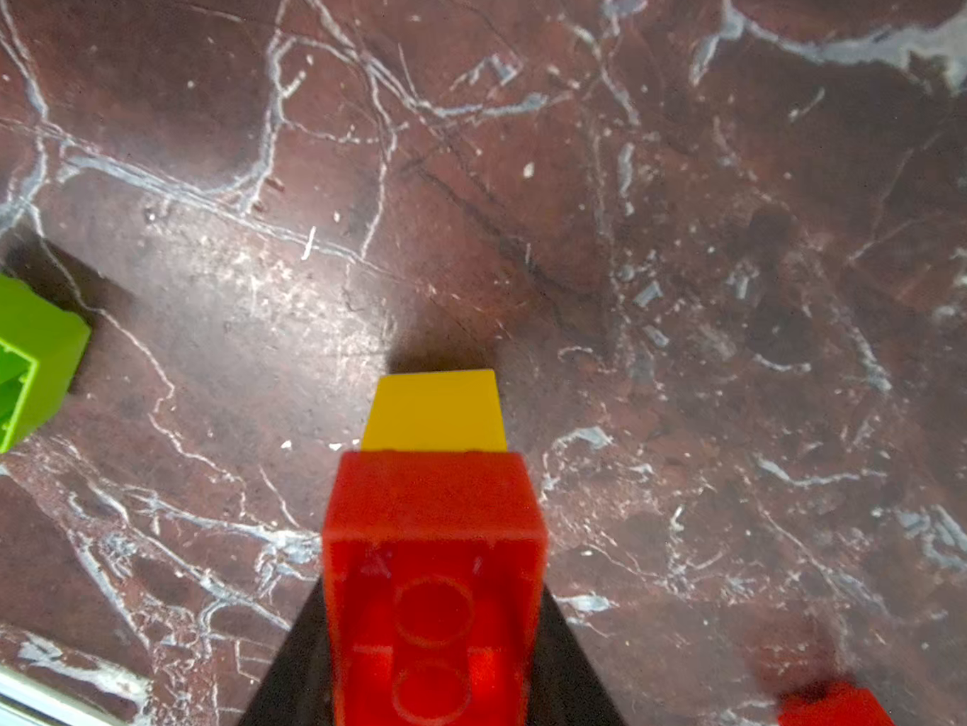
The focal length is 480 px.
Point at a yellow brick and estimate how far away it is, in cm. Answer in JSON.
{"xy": [436, 414], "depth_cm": 11.2}
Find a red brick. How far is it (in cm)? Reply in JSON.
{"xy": [436, 596], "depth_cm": 7.2}
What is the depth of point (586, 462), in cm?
14.5
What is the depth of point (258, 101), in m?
0.115
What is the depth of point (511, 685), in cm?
7.4
